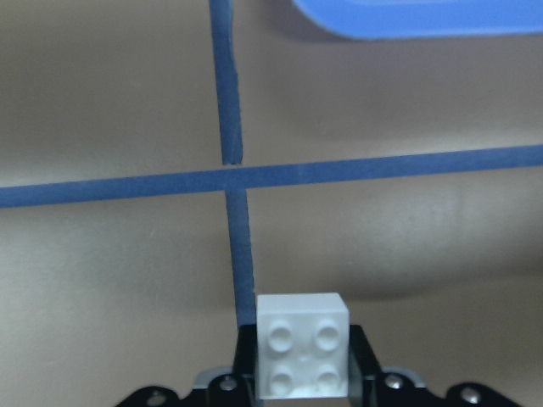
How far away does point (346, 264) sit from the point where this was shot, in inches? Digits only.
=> 8
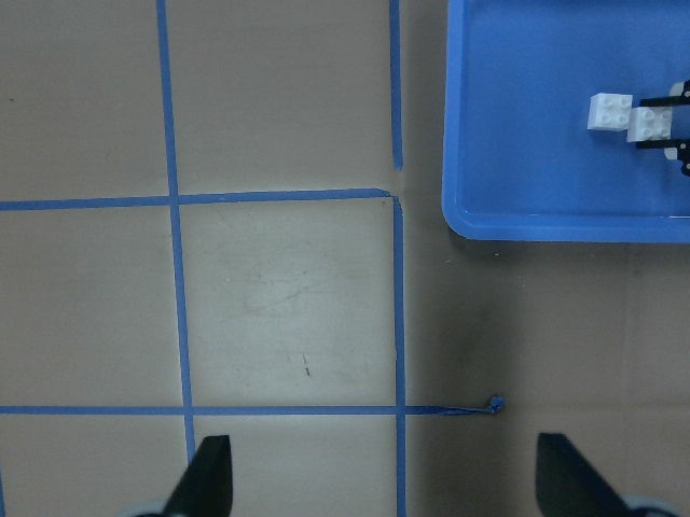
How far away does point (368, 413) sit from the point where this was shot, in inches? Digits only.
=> 22
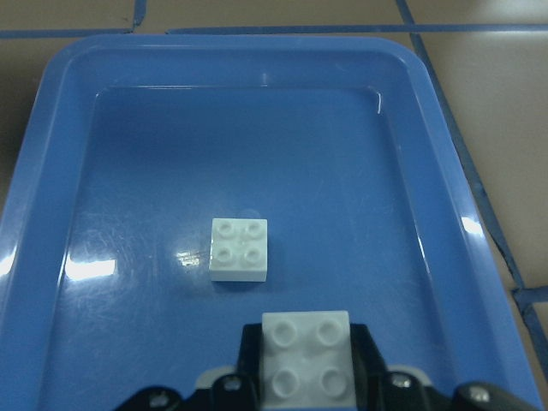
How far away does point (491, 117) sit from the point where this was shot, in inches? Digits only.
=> 12
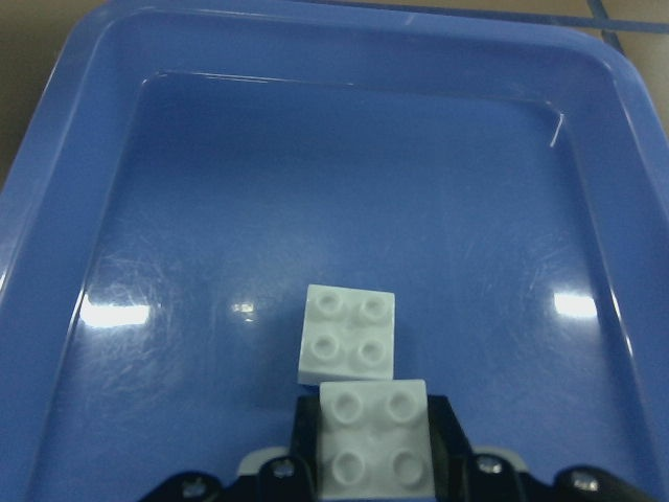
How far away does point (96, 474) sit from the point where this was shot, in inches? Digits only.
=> 6
